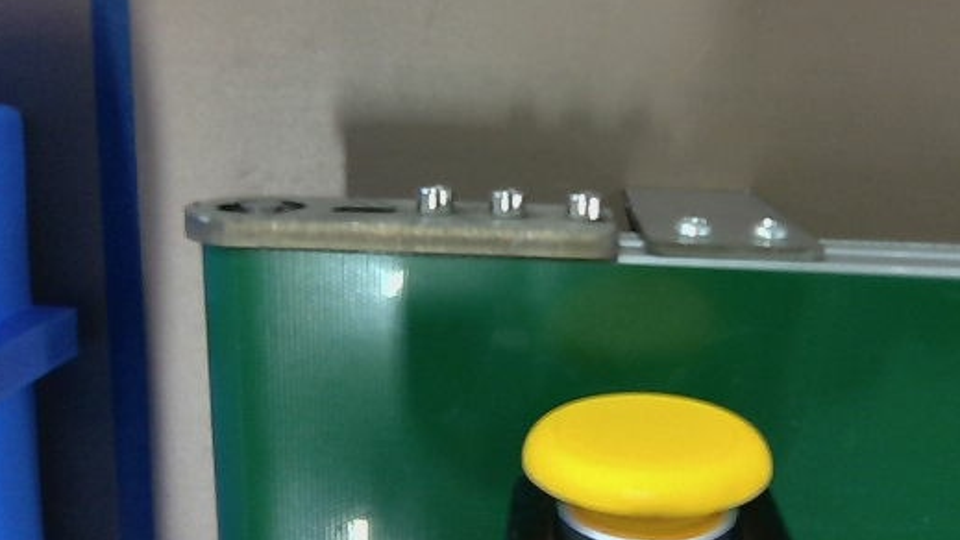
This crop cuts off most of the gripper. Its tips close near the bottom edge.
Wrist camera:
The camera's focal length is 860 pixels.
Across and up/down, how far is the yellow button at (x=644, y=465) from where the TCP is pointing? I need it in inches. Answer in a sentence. 0.1 in left and 0.9 in up should do it.
